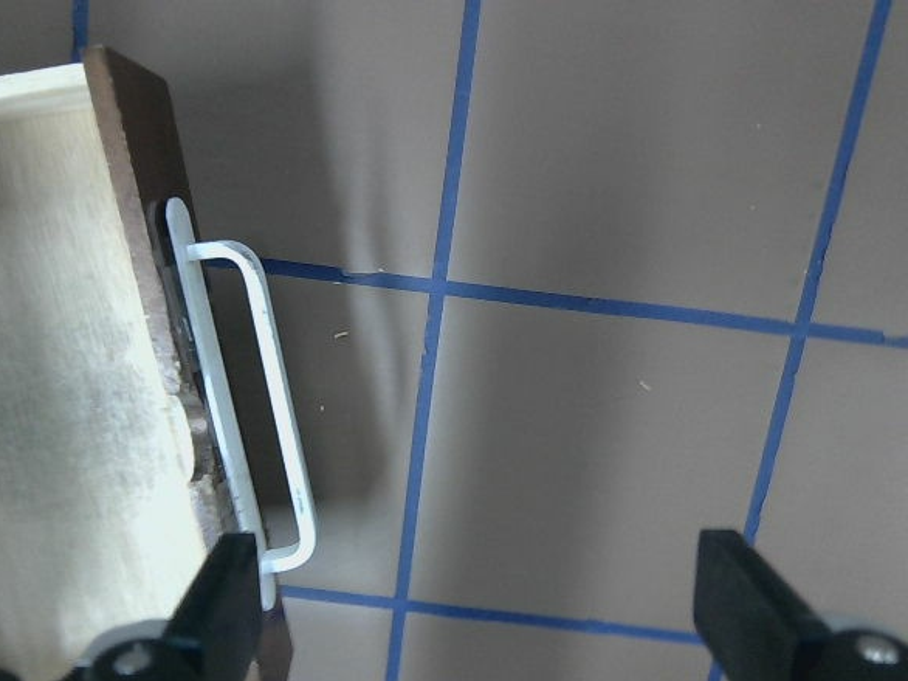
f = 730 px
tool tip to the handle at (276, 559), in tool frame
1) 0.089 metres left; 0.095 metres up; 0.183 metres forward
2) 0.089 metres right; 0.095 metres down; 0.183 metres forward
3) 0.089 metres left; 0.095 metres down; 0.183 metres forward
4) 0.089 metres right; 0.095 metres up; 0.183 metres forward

3)

